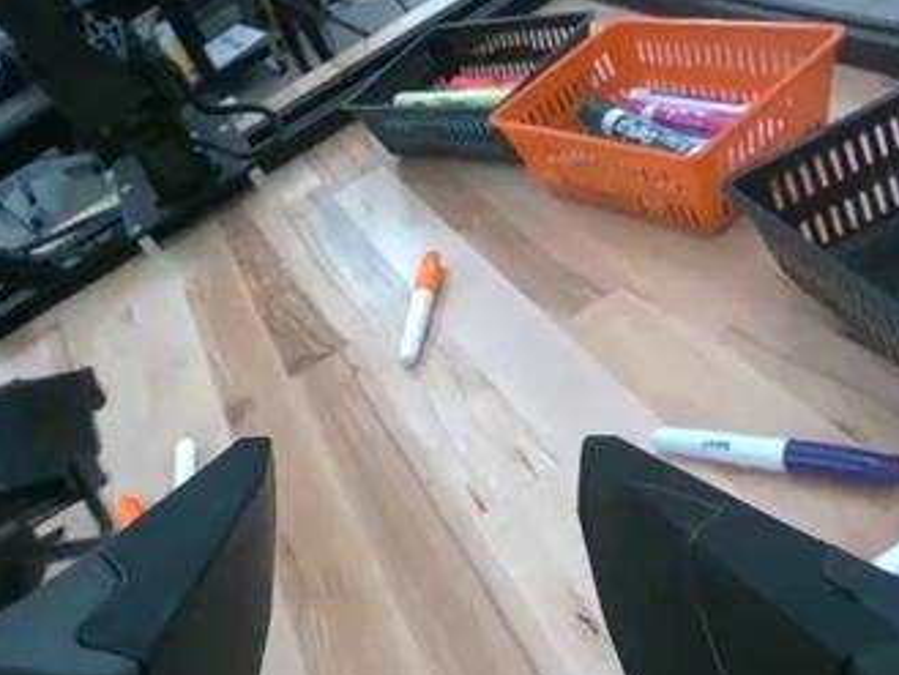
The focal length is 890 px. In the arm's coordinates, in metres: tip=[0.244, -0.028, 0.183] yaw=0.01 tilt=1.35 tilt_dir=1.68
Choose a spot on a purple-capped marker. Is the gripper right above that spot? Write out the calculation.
Purple-capped marker: at (845, 463)
Spot straight below the gripper: below the picture
Offset right in the picture ≈ 0.091 m
Offset up in the picture ≈ 0.137 m
Picture right, in the arm's axes = (cos(yaw), sin(yaw)) = (cos(0.01), sin(0.01)) = (1.000, 0.010)
Picture up, in the arm's axes = (-sin(yaw), cos(yaw)) = (-0.010, 1.000)
Move = offset right × picture right + offset up × picture up = 0.091 × (1.000, 0.010) + 0.137 × (-0.010, 1.000) = (0.090, 0.138) m
Target = tip + move = (0.244, -0.028) + (0.090, 0.138) = (0.334, 0.110) m
Length of the move = √(0.090² + 0.138²) = 0.165 m
Lined up (within 0.02 m)? 0.165 ≥ 0.02, so no
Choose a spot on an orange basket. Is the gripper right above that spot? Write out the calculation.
Orange basket: at (725, 75)
Spot straight below the gripper: below the picture
Offset right in the picture ≈ 0.144 m
Offset up in the picture ≈ 0.392 m
Picture right, in the arm's axes = (cos(yaw), sin(yaw)) = (cos(0.01), sin(0.01)) = (1.000, 0.010)
Picture up, in the arm's axes = (-sin(yaw), cos(yaw)) = (-0.010, 1.000)
Move = offset right × picture right + offset up × picture up = 0.144 × (1.000, 0.010) + 0.392 × (-0.010, 1.000) = (0.140, 0.393) m
Target = tip + move = (0.244, -0.028) + (0.140, 0.393) = (0.384, 0.365) m
Length of the move = √(0.140² + 0.393²) = 0.417 m
Lined up (within 0.02 m)? 0.417 ≥ 0.02, so no
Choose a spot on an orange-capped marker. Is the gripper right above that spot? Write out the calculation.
Orange-capped marker: at (427, 291)
Spot straight below the gripper: below the picture
Offset right in the picture ≈ -0.046 m
Offset up in the picture ≈ 0.333 m
Picture right, in the arm's axes = (cos(yaw), sin(yaw)) = (cos(0.01), sin(0.01)) = (1.000, 0.010)
Picture up, in the arm's axes = (-sin(yaw), cos(yaw)) = (-0.010, 1.000)
Move = offset right × picture right + offset up × picture up = -0.046 × (1.000, 0.010) + 0.333 × (-0.010, 1.000) = (-0.049, 0.333) m
Target = tip + move = (0.244, -0.028) + (-0.049, 0.333) = (0.195, 0.305) m
Length of the move = √((-0.049)² + 0.333²) = 0.337 m
Lined up (within 0.02 m)? 0.337 ≥ 0.02, so no
